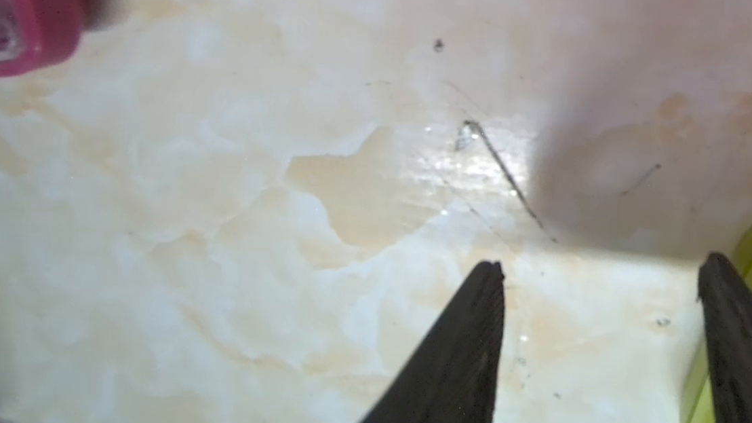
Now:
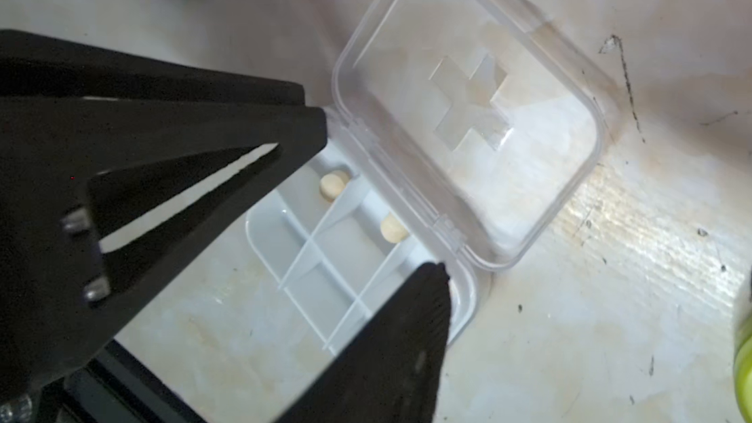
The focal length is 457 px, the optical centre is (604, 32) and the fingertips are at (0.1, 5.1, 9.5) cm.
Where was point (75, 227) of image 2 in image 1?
out of view
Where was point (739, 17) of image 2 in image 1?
[623, 42]
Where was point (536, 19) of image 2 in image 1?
[355, 134]
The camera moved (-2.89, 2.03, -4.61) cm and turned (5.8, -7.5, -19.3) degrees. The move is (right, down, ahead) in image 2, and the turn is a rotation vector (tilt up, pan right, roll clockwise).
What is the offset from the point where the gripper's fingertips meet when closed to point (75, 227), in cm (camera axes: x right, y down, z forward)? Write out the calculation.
Match in image 1: out of view, so can't triangulate
Depth by eye ≈ 11.4 cm
Right of the camera ≈ -13.3 cm
Down from the camera ≈ 4.6 cm
From the fingertips = (right, down, depth) − fingertips = (-13.3, 4.6, 11.4) − (0.1, 5.1, 9.5) = (-13.4, -0.5, 1.9) cm
Would the fingertips close on that exact spot? no
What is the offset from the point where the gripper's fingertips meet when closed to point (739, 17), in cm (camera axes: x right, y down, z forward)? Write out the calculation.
Match in image 1: (623, 42)
Lens distortion: small
Corrected for the turn = (623, 42) rotated by (-5.8, 7.5, 19.3) degrees = (671, 104)
Shift in y = 104 − 17 = 87 px
Pixels from centre = 104 − 32 = 72 px
Depth = (focal length × move down − pixels from centre × move ahead) ÷ shift = (457 × 2.03 − 72 × (-4.61)) ÷ 87 = (927.71 − (-331.92)) ÷ 87 = 1259.63 ÷ 87 = 14.5 cm
Right of the camera = (x − centre x) × depth ÷ focal length = (739 − 604) × 14.5 ÷ 457 = 4.3 cm
Down from the camera = (y − centre y) × depth ÷ focal length = (17 − 32) × 14.5 ÷ 457 = -0.5 cm
From the fingertips = (right, down, depth) − fingertips = (4.3, -0.5, 14.5) − (0.1, 5.1, 9.5) = (4.2, -5.6, 5.0) cm
Would the fingertips close on that exact spot? no
